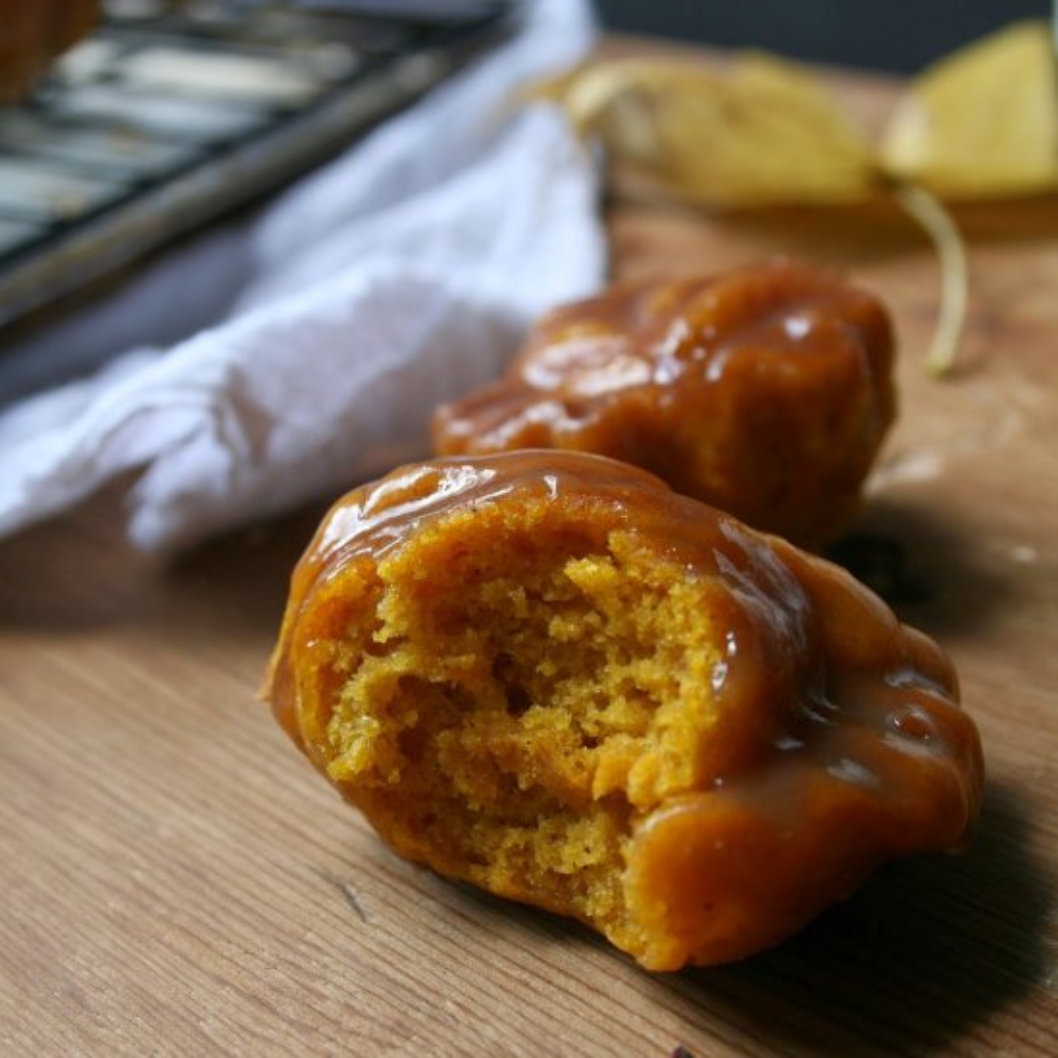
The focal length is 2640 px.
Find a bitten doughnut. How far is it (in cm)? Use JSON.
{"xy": [616, 701], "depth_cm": 24.2}
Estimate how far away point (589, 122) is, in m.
0.411
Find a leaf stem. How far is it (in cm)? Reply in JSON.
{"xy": [949, 274], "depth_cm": 38.7}
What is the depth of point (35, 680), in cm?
29.4
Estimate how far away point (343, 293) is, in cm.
33.8
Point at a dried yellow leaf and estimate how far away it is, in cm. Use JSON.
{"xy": [722, 133], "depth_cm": 40.3}
